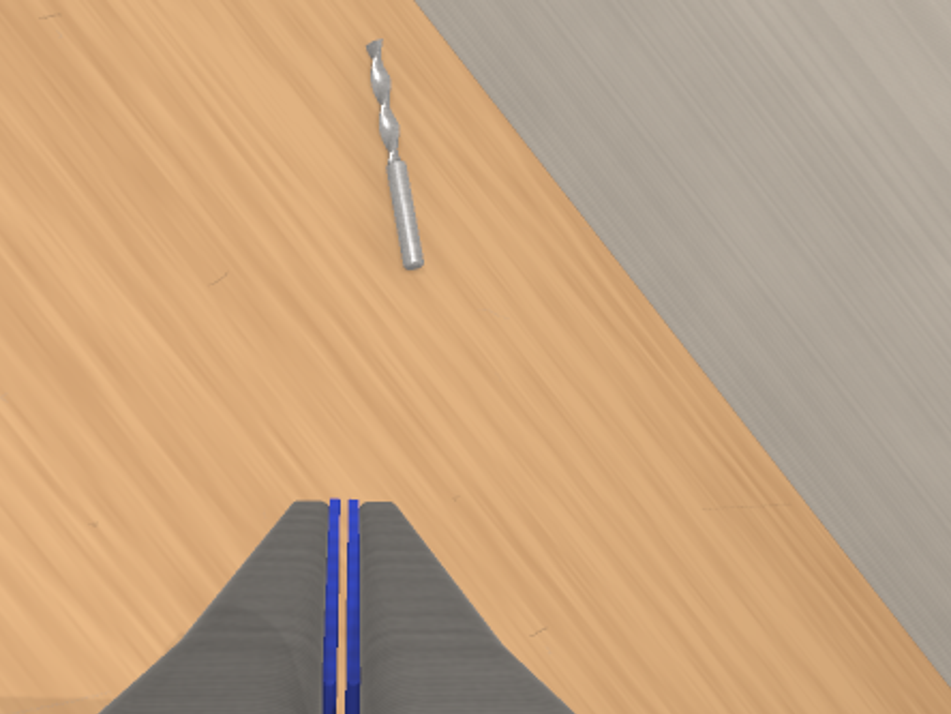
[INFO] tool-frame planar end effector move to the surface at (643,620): 8.2 cm right, then 11.2 cm down
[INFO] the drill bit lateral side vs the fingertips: Right
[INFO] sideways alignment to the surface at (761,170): 16.1 cm right
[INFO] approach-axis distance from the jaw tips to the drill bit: 17.2 cm
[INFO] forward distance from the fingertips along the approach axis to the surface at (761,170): 27.5 cm
